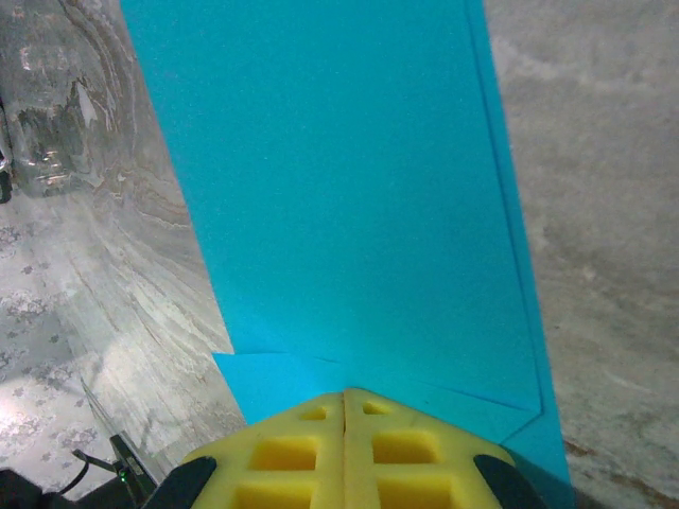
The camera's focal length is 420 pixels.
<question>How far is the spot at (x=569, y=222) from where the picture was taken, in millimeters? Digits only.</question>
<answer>48</answer>
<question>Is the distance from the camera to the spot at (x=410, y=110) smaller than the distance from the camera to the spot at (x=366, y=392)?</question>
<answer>Yep.</answer>
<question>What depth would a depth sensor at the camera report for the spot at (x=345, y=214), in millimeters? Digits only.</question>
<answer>77</answer>
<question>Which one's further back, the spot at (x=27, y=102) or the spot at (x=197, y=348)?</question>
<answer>spot at (x=27, y=102)</answer>
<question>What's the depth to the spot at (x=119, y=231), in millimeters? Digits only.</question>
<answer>200</answer>
